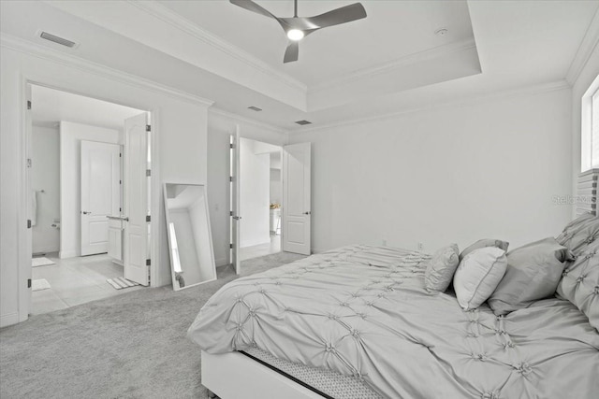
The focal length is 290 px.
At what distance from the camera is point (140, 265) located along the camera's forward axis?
404cm

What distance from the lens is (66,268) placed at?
500cm

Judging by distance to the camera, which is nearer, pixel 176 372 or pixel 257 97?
pixel 176 372

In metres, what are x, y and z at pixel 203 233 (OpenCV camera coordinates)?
(-1.43, 0.50, 4.37)

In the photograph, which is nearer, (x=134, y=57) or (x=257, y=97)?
(x=134, y=57)

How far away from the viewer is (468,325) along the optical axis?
1.38 m

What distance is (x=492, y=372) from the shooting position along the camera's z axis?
105cm

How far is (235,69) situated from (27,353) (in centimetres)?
348

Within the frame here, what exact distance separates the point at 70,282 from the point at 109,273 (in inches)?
22.6

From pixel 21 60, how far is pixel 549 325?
4.50 meters

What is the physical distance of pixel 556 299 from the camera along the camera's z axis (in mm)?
1429

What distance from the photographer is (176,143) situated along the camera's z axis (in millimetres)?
4188

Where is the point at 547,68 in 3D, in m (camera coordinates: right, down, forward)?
(2.79, -1.48, 3.30)

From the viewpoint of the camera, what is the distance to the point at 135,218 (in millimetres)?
4141

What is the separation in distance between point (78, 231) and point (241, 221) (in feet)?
11.0

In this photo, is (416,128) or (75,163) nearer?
(416,128)

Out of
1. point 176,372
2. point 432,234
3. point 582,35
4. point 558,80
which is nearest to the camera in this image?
point 176,372

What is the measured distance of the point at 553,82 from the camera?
3654 mm

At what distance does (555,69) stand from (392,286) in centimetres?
342

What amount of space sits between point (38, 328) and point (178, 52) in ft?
9.93

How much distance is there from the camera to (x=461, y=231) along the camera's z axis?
4398 mm

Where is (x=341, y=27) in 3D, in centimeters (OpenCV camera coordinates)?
(45, -188, 319)

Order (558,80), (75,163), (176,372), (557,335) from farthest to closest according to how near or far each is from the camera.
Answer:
(75,163) → (558,80) → (176,372) → (557,335)
